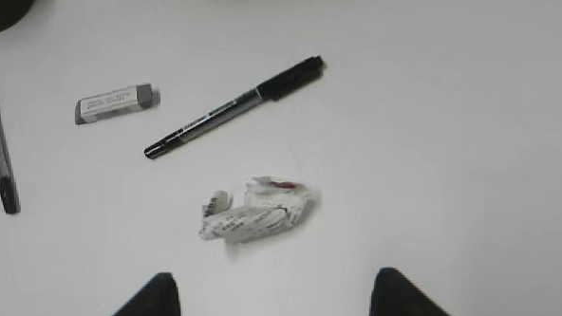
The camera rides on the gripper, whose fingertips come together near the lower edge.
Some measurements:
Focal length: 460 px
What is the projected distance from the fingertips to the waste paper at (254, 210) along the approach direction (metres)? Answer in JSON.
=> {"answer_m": 0.159}
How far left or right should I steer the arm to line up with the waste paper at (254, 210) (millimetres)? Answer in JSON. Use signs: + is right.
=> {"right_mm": -10}
